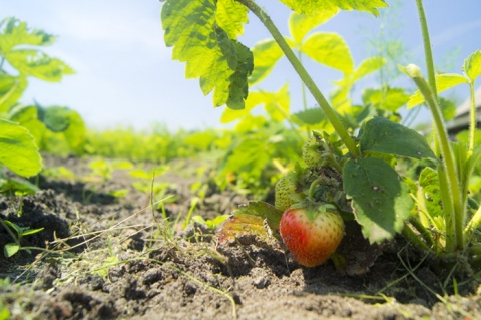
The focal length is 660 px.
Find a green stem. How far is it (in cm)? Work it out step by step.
Pixel: (446, 163)
Edges: (420, 76), (462, 247)
Size in the image = √((462 - 420)² + (247 - 76)²) = 176 px
Real size ≈ 8.1 cm
Distance from the camera = focal length × real size / size in the image = 660 × 8.1 / 176 = 30.4 cm
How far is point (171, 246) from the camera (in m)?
0.36
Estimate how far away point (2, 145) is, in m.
0.38
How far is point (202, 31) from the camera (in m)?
0.32
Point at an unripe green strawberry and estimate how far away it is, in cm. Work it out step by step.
Pixel: (311, 234)
Edges: (279, 230), (342, 237)
Size in the image = √((342 - 279)² + (237 - 230)²) = 63 px
Real size ≈ 3.1 cm
Distance from the camera = focal length × real size / size in the image = 660 × 3.1 / 63 = 32.5 cm
